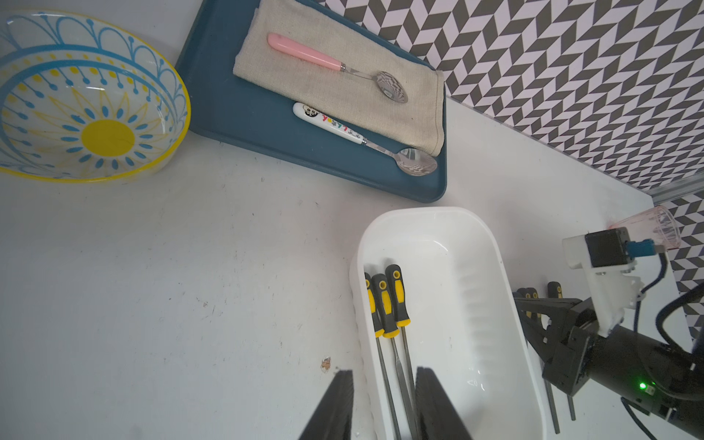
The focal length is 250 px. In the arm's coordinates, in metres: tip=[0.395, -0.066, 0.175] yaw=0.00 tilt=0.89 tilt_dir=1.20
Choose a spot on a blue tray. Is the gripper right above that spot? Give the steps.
Blue tray: pixel (244, 114)
Where the gripper would land: (298, 343)
Error right in the image ≈ -0.080 m
Error up in the image ≈ 0.226 m
Image right, in the arm's axes = (cos(yaw), sin(yaw)) = (cos(0.00), sin(0.00)) = (1.000, 0.000)
Image up, in the arm's axes = (-sin(yaw), cos(yaw)) = (0.000, 1.000)
Move = error right × image right + error up × image up = -0.080 × (1.000, 0.000) + 0.226 × (0.000, 1.000) = (-0.080, 0.226) m
New position = tip + move = (0.395, -0.066) + (-0.080, 0.226) = (0.315, 0.160) m
Length of the move = √((-0.080)² + 0.226²) = 0.240 m
Lined up (within 0.02 m)? 0.240 ≥ 0.02, so no
